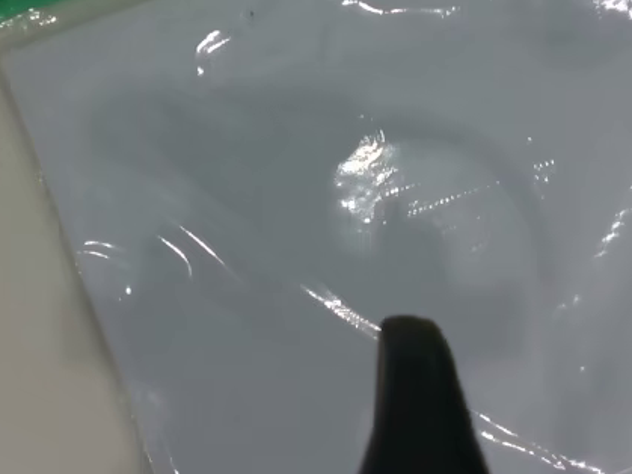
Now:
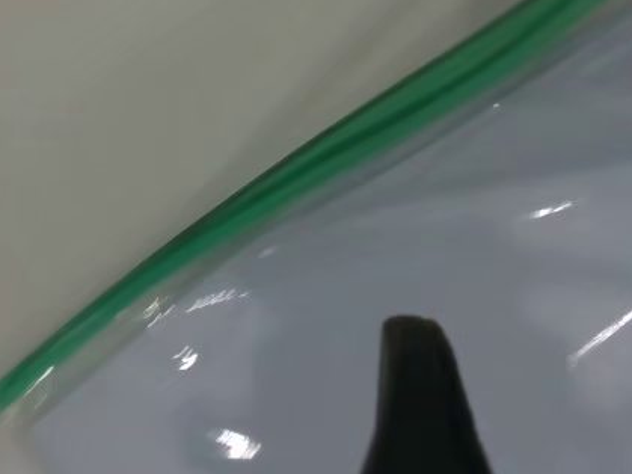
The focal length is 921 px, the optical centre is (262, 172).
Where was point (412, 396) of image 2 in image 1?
on the gripper
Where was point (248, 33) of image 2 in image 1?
out of view
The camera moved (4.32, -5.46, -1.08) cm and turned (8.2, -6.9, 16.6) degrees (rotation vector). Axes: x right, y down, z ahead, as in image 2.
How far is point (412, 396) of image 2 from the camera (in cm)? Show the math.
Same point in image 1: it moves with the camera, so can't triangulate
Depth ≈ 10.3 cm
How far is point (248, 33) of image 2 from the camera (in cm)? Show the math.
Same point in image 1: out of view, so can't triangulate
Depth ≈ 35.7 cm
